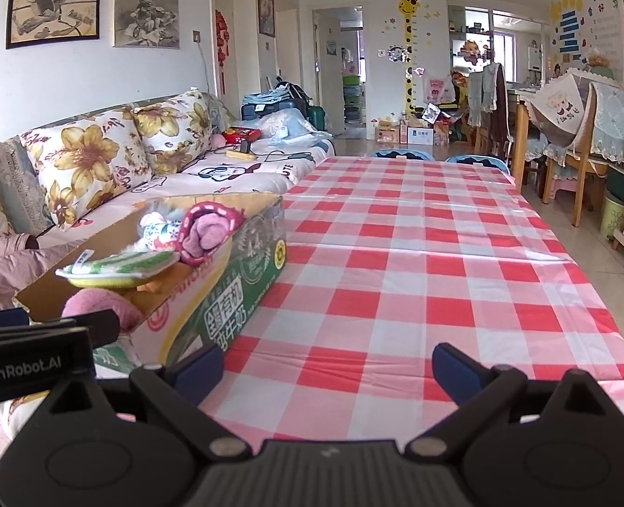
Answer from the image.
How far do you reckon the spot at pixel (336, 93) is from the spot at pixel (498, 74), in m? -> 3.3
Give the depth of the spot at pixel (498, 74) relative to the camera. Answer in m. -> 1.7
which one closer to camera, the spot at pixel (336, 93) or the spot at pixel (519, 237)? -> spot at pixel (519, 237)
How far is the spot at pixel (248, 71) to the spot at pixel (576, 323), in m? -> 3.2
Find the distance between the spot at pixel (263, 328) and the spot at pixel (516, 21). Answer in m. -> 5.7
